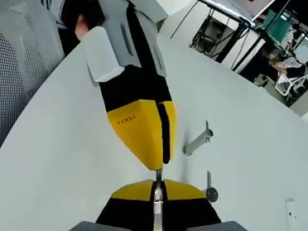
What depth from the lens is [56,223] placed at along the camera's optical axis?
14.9 cm

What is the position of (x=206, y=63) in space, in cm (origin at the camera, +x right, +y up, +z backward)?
(16.4, 15.9, -50.8)

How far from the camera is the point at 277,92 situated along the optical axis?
6.776 feet

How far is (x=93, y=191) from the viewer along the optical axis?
19.2cm

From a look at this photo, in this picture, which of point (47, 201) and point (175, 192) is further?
point (47, 201)

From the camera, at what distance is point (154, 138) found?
10.3cm

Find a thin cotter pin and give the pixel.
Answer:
(158, 203)

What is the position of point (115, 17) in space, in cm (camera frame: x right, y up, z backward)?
(-2.4, 6.2, -9.7)

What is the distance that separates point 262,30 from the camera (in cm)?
136.1

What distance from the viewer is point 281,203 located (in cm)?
29.6

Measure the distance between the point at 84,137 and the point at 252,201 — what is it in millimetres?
323

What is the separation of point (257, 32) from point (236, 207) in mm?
2106

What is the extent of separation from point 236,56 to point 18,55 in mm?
2104

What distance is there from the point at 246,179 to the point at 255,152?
8.9cm

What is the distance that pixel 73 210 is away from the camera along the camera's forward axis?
0.167 metres

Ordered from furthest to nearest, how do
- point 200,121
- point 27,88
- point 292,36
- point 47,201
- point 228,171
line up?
point 292,36
point 200,121
point 228,171
point 27,88
point 47,201

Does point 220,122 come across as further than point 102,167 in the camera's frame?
Yes

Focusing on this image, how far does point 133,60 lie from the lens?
10.5 centimetres
